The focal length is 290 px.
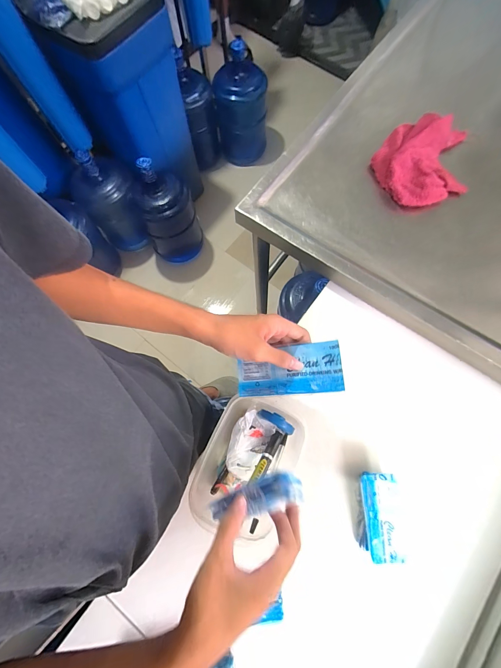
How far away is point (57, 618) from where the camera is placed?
31.7 cm

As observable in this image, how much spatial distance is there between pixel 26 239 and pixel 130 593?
0.47 metres

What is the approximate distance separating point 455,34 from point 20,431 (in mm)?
1002

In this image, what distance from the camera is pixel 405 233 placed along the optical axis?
489 mm

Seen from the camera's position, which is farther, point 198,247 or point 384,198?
point 198,247

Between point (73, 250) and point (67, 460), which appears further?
point (73, 250)

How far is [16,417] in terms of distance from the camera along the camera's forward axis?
0.512 feet

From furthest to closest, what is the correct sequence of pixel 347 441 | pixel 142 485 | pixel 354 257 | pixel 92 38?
pixel 92 38
pixel 354 257
pixel 347 441
pixel 142 485

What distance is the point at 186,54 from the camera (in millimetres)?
1631

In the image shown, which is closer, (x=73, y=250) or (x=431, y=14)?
(x=73, y=250)

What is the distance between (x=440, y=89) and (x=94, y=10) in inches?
35.81

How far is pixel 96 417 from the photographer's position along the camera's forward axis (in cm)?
20.6

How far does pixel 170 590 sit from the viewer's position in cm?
40.3

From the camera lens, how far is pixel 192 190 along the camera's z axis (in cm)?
128.2

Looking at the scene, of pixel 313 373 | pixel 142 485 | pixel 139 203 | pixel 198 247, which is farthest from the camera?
pixel 198 247

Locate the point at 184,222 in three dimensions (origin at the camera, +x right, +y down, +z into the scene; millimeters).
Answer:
(-269, -455, 1169)

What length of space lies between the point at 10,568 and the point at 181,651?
15.8 centimetres

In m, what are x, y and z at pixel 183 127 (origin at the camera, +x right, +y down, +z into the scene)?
(-0.252, -0.776, 1.078)

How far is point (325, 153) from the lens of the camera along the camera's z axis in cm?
55.2

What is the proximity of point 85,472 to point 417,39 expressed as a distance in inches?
37.30

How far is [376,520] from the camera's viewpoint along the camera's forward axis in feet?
1.26

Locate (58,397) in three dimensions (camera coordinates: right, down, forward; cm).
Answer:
(-11.8, 3.9, 17.7)

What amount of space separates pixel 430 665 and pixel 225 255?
138.9 cm
